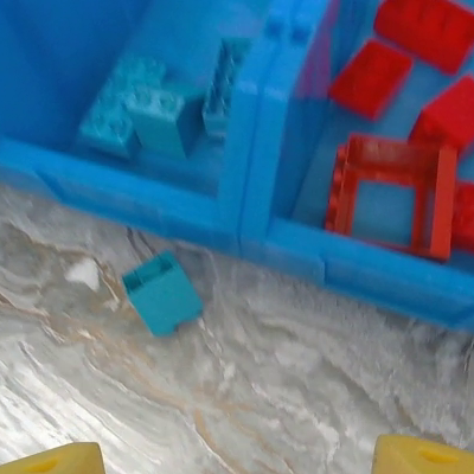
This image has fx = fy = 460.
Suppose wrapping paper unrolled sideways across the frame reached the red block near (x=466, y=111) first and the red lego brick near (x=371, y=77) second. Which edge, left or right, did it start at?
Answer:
right
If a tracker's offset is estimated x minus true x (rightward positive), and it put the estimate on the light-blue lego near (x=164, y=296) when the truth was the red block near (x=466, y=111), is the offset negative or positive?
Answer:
negative
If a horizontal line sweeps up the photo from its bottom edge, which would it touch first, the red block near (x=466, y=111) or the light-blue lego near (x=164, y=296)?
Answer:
the light-blue lego
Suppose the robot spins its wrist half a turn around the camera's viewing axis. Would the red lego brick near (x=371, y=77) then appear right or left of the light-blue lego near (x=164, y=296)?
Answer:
left
